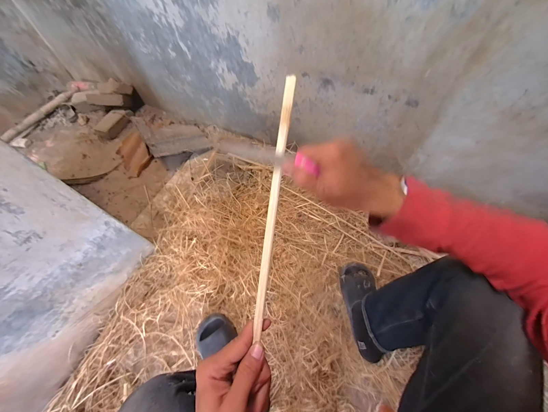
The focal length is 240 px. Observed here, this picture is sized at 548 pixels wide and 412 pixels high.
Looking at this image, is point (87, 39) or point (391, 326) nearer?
point (391, 326)

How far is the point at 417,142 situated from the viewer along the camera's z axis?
0.825 m

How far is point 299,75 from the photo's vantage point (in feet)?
2.735

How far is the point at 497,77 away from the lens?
584 mm

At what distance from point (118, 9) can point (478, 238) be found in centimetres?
141.1

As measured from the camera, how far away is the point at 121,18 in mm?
1007

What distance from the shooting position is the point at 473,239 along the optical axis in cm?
28.4

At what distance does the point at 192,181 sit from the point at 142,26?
665 mm

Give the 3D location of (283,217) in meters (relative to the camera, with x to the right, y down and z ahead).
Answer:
(0.037, 0.045, 0.960)

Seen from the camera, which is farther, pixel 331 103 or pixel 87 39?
pixel 87 39

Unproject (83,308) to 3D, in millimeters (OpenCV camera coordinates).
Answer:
(-583, 312, 723)

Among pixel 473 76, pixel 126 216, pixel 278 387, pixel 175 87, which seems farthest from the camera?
pixel 175 87

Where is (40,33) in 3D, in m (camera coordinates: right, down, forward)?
(-1.346, -0.995, 1.363)

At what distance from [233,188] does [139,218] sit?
0.442 metres

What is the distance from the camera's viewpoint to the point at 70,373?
2.468 feet

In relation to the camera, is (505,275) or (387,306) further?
(387,306)

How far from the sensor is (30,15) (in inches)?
50.37

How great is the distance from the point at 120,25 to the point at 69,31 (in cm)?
45.3

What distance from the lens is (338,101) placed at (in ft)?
2.755

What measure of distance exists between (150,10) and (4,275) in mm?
994

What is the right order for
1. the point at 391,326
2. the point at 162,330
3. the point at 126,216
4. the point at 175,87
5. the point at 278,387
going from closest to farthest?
the point at 391,326 → the point at 278,387 → the point at 162,330 → the point at 126,216 → the point at 175,87

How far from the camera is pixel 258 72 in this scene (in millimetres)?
902

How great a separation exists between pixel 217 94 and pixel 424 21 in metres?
0.823
